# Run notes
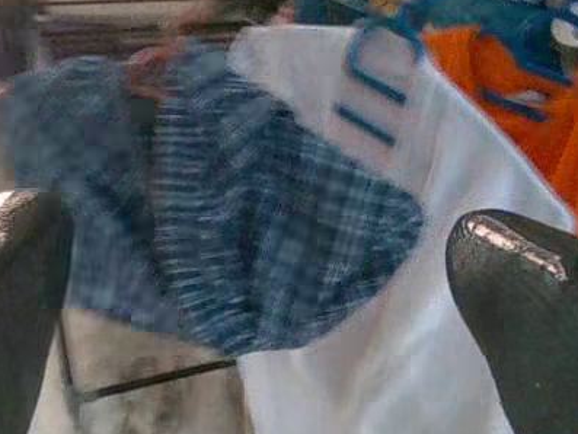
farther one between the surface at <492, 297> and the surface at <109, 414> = the surface at <109, 414>
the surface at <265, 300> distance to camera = 17 inches
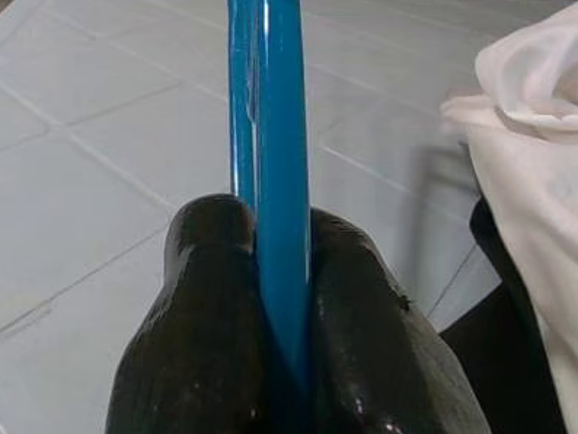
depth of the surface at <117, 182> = 11 inches
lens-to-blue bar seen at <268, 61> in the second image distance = 3 inches
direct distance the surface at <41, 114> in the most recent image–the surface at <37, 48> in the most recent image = 5 inches
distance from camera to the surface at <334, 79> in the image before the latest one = 21 inches
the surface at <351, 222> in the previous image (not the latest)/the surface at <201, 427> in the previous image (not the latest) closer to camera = the surface at <351, 222> in the previous image (not the latest)
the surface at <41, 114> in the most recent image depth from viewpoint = 13 inches
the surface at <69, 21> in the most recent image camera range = 19 inches
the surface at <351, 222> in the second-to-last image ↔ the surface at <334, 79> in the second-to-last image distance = 8 inches
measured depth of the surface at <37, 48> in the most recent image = 17 inches
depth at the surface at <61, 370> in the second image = 7 inches
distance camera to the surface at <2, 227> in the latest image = 10 inches
